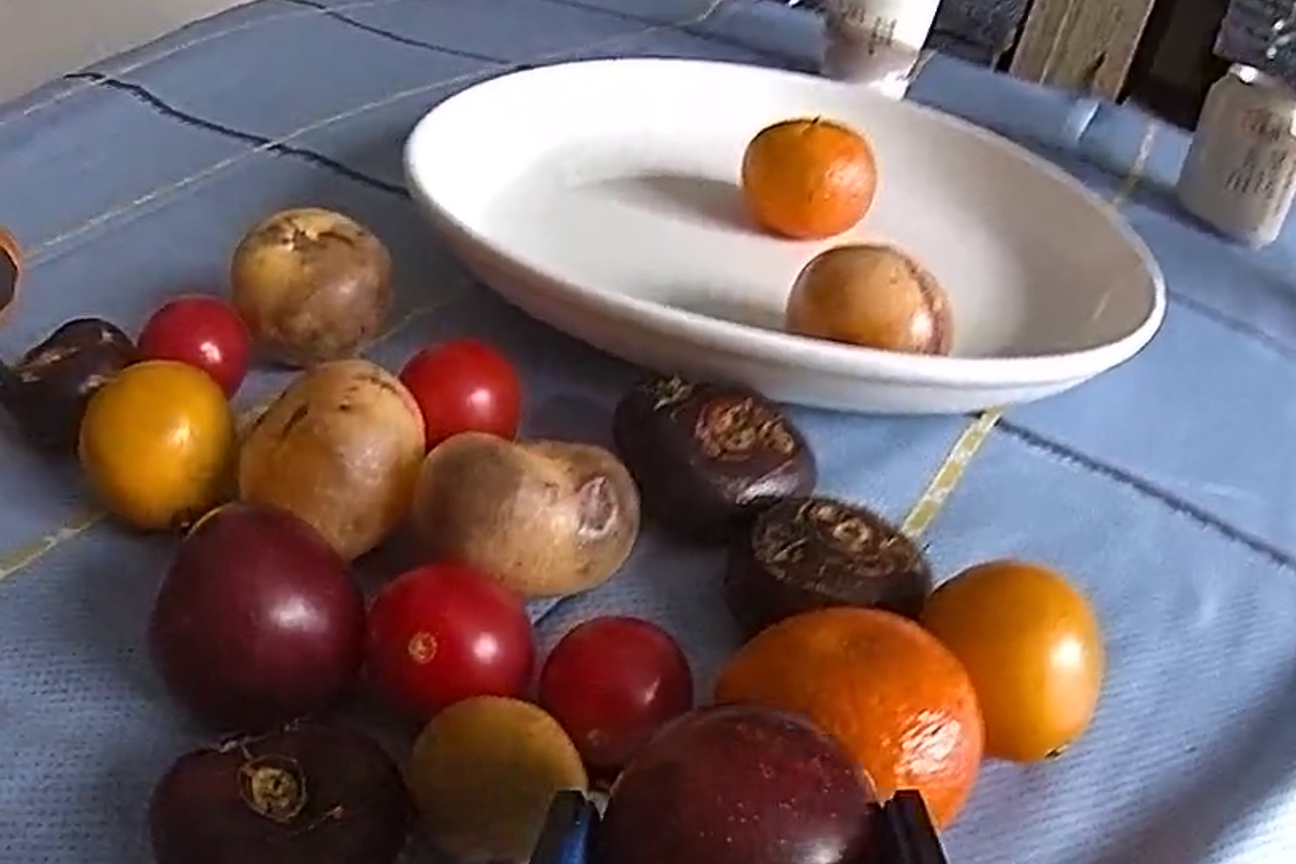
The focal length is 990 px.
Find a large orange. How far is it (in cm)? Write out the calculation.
Pixel: (865, 675)
Opposite edges: (762, 630), (981, 759)
Size in pixels = √((981 − 762)² + (759 − 630)²) = 254 px
Real size ≈ 4.1 cm
Depth = focal length × real size / size in pixels = 990 × 4.1 / 254 = 16.0 cm
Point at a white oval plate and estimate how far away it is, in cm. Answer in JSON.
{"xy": [589, 189], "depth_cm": 33.9}
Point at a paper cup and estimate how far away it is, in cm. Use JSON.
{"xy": [882, 2], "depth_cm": 48.7}
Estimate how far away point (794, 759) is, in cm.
11.5
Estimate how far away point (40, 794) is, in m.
0.14
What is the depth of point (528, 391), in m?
0.26
